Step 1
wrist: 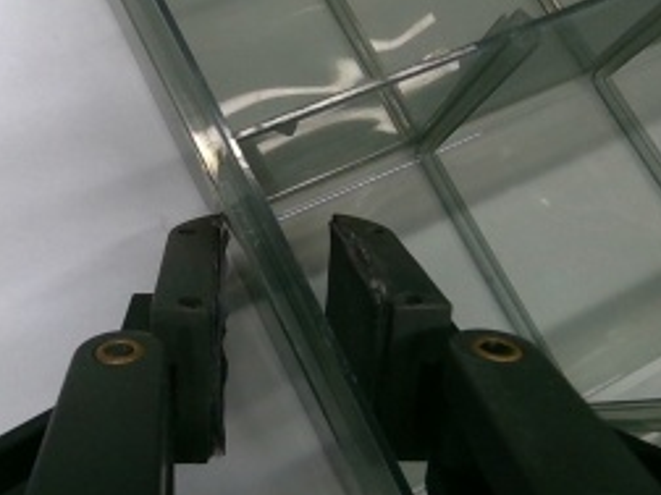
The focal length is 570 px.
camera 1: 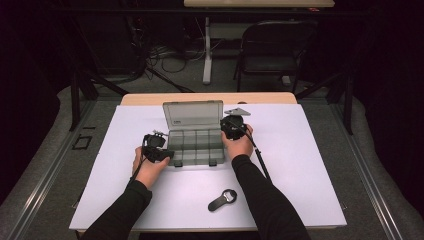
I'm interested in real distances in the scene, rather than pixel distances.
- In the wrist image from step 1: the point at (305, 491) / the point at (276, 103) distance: 79 mm
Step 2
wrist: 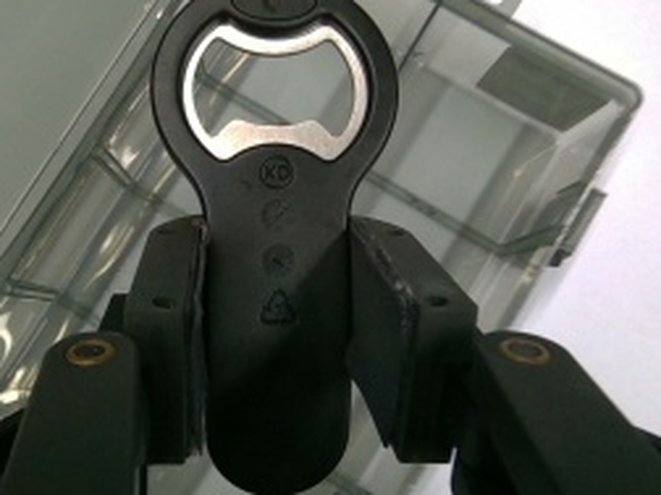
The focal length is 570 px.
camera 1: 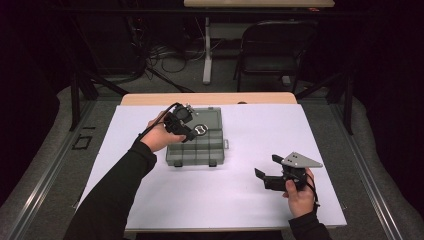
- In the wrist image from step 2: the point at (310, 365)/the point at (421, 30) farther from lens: the point at (421, 30)
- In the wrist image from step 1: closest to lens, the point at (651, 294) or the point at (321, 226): the point at (321, 226)
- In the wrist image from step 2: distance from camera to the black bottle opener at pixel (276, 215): 92 mm
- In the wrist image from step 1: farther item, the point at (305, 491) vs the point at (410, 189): the point at (410, 189)
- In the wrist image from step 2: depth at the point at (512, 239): 213 mm
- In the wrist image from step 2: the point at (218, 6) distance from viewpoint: 93 mm
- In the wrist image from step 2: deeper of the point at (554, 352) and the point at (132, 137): the point at (132, 137)
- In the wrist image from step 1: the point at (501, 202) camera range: 129 mm
